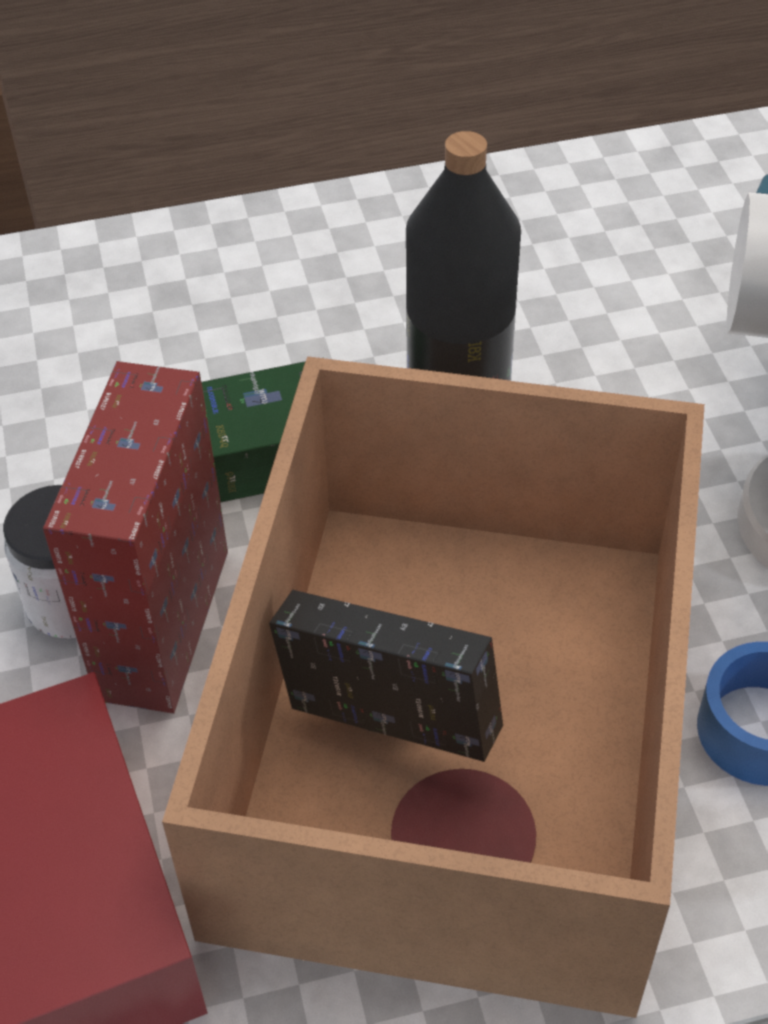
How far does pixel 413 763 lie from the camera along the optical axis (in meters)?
1.099

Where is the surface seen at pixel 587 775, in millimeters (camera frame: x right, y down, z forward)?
(149, 193, 1090)

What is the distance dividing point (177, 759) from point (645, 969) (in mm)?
380

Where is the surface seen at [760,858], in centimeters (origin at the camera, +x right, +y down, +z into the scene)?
(26.5, 24.4, 104.9)

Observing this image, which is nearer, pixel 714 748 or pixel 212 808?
pixel 212 808

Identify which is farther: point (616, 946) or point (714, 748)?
point (714, 748)

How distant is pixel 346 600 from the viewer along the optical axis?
1.195 metres

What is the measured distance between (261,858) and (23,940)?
161mm

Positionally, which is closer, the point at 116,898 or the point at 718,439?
the point at 116,898

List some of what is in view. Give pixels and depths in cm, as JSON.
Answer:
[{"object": "coaster", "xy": [466, 816], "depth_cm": 106.6}]

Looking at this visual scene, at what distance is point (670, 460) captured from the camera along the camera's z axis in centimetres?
113.2

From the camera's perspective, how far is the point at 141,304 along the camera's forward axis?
1428 millimetres

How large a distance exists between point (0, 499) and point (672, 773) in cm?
64.8

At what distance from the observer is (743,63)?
2805 mm

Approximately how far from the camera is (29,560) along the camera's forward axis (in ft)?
3.625

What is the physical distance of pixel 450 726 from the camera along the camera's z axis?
40.10 inches

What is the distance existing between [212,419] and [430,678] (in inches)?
14.23

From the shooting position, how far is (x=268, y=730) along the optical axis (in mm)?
1116
